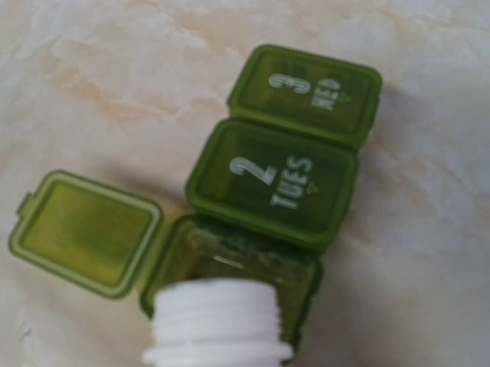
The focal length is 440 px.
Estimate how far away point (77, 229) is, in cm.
11.8
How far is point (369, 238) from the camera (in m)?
0.124
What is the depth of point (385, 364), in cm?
10.8
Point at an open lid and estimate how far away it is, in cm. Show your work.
Position in the image: (84, 231)
Edge pixels: (69, 281), (105, 185)
Apparent size = √((105 − 69)² + (281 − 185)²) = 103 px
Physical size ≈ 2.9 cm
Depth = focal length × physical size / apparent size = 440 × 2.9 / 103 = 12.4 cm
